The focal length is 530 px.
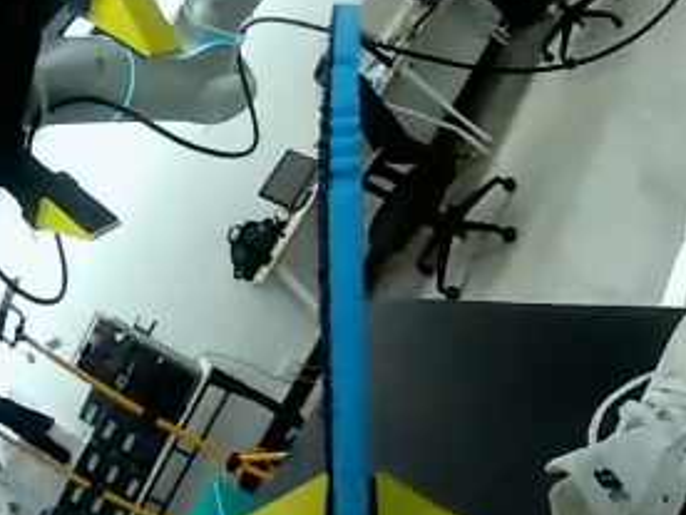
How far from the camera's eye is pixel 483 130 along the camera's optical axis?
327.2 centimetres

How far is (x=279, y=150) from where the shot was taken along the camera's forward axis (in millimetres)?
3231

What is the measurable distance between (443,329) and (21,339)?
84.98 inches

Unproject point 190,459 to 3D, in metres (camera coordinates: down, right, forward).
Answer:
(1.257, -0.968, 3.033)

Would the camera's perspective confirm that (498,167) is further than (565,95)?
Yes

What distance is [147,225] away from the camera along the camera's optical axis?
3003mm

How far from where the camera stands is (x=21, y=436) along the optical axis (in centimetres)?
220.8

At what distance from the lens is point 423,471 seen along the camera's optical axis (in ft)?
1.843

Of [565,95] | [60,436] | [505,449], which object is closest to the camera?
[505,449]

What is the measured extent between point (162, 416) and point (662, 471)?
108.74 inches

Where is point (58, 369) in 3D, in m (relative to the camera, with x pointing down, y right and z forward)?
(0.660, -1.745, 2.820)

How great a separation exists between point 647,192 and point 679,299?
1.675 feet

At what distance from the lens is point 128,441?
101.61 inches

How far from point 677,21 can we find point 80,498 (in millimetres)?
3943

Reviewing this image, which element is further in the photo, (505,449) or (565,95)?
(565,95)

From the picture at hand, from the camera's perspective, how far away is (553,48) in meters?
2.821

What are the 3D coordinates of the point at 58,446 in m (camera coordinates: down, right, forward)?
(0.970, -1.503, 2.334)

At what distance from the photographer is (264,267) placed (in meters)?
2.876

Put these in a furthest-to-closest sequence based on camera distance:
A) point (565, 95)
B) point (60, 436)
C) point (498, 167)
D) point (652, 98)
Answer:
point (498, 167)
point (565, 95)
point (60, 436)
point (652, 98)

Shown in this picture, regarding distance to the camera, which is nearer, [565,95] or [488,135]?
[565,95]

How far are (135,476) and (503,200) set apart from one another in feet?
8.112

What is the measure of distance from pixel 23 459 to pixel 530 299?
3.089 m

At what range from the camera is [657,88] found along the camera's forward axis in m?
1.825
